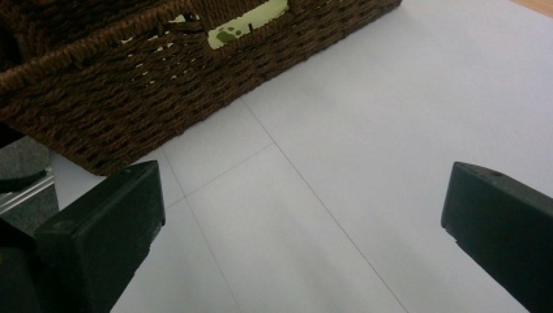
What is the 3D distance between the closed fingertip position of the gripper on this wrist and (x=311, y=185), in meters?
0.121

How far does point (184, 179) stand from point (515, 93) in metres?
0.299

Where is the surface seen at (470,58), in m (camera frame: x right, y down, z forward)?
(0.187, -0.094, 0.271)

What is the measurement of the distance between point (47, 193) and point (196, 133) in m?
1.169

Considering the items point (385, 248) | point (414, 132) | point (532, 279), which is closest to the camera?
point (532, 279)

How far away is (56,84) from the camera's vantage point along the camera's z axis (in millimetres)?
186

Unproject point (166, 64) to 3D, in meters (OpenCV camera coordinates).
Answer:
(-0.085, -0.070, 0.218)

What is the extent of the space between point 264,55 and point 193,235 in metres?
0.174

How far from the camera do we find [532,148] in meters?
0.217

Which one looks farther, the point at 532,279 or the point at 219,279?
the point at 219,279

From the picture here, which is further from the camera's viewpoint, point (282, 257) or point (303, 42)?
point (303, 42)

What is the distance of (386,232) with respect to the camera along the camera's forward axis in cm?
20.4

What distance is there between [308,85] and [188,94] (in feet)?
0.382

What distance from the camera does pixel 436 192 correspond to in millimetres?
212

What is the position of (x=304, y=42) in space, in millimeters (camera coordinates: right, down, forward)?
(29, -114, 283)

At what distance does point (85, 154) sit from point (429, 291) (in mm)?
279

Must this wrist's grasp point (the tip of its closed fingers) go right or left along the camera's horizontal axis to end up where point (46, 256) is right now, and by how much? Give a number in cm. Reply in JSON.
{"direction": "left", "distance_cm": 5.2}

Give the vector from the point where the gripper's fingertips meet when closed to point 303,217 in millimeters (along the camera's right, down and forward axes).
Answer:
(12, 41, 107)

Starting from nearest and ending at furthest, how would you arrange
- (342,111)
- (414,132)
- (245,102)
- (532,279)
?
(532,279), (414,132), (342,111), (245,102)

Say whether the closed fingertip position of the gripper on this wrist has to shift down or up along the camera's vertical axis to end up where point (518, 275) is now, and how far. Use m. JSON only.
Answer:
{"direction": "down", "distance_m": 0.022}

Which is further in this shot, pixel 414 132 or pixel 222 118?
pixel 222 118

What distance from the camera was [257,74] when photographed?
0.282m

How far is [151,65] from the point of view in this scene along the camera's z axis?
0.697 feet

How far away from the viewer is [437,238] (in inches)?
7.73

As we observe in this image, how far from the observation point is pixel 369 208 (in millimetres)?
214

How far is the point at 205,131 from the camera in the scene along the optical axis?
27.7 cm

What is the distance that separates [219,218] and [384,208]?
0.128 metres
